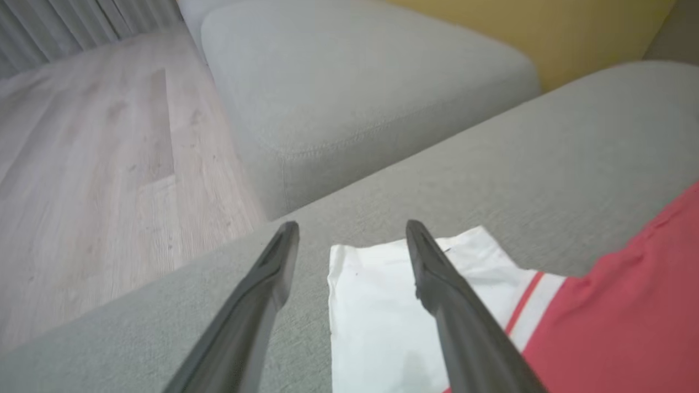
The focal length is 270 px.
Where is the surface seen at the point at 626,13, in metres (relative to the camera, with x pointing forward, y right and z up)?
(0.464, 0.504, 0.335)

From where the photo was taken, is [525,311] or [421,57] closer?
[525,311]

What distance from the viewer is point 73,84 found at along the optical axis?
1.740 m

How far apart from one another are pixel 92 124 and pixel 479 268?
1767 mm

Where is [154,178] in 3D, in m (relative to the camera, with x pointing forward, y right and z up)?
(0.924, -0.678, 0.063)

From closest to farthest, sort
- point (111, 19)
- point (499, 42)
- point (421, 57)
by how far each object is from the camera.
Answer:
point (421, 57)
point (499, 42)
point (111, 19)

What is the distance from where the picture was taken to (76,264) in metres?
0.700

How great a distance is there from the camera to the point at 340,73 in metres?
0.465

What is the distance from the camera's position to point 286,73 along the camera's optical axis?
0.497m

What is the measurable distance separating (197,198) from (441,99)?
2.475ft

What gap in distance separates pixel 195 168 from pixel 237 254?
84.1cm

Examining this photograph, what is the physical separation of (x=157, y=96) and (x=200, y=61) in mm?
439

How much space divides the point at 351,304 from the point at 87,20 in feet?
11.514

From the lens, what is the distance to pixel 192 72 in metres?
1.578

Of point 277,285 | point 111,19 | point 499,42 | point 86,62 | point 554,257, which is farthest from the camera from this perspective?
point 111,19

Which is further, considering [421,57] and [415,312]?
[421,57]

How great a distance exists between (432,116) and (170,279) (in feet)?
1.316

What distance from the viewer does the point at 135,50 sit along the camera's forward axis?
2080 millimetres

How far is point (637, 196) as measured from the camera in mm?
203

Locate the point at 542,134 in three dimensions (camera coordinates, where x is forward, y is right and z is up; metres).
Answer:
(0.286, 0.207, 0.067)

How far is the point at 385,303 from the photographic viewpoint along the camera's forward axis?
0.550ft

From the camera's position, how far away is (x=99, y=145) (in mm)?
1122

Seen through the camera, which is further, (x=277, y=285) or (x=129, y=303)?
(x=129, y=303)
